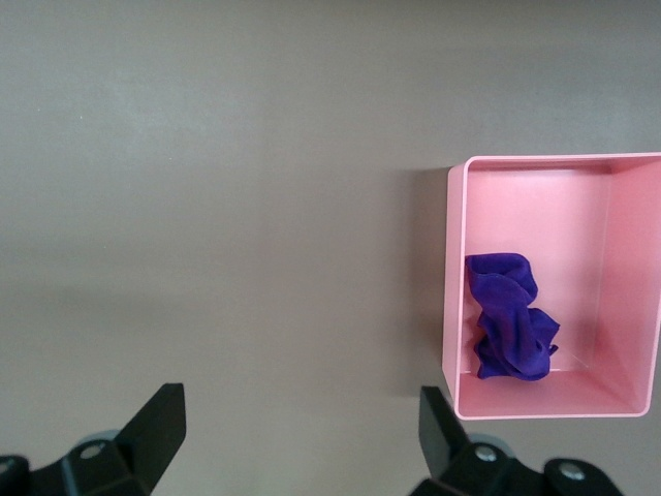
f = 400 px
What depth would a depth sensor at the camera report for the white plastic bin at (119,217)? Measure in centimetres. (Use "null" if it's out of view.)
null
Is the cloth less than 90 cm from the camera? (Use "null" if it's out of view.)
yes
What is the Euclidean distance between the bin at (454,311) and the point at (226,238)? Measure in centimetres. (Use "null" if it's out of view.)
32.0 cm
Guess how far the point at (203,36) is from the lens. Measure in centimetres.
50.9 cm
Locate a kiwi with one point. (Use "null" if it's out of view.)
null
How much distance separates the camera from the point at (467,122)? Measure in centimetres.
52.5 cm
